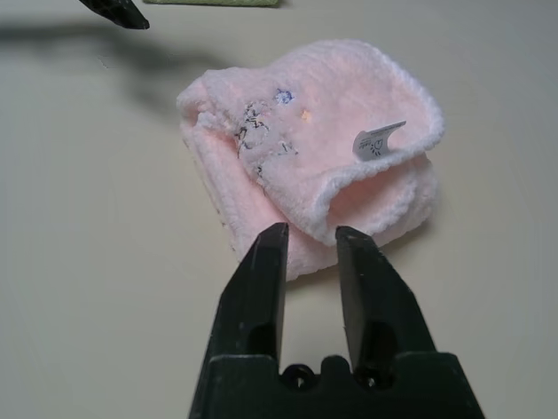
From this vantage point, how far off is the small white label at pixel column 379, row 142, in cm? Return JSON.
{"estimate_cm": 19.0}
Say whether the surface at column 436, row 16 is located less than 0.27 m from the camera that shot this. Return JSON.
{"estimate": false}
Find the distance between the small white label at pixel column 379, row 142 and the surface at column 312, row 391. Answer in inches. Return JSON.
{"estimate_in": 6.1}
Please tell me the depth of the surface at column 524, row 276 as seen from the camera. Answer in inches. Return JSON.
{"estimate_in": 8.8}
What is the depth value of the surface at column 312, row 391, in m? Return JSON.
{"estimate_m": 0.061}
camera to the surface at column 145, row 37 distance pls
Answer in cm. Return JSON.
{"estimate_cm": 34.3}
